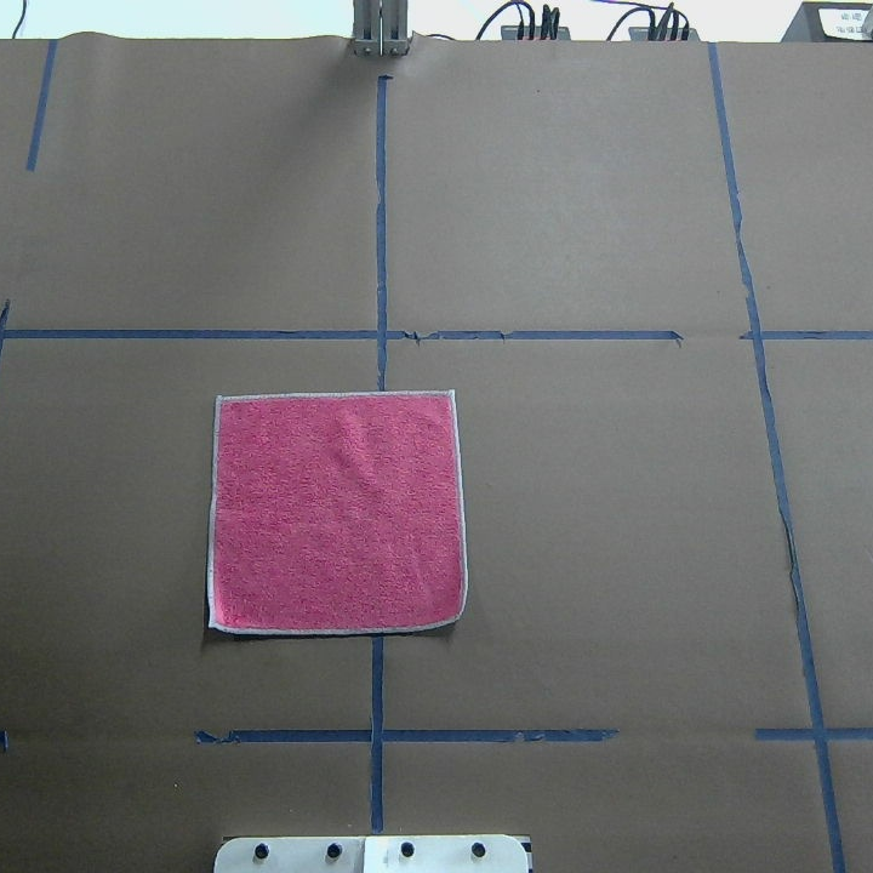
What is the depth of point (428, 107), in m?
1.005
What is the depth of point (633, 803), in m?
0.738
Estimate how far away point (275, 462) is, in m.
0.844
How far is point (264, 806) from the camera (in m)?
0.736
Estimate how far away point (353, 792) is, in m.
0.737
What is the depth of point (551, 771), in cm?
74.4
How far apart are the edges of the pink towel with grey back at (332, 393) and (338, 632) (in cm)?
23.9
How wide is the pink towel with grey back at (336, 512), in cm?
24.7
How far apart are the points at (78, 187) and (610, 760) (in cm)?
81.4
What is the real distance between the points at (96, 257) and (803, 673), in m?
0.830
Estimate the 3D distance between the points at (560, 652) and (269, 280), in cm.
48.9
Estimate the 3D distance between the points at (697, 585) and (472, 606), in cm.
21.6
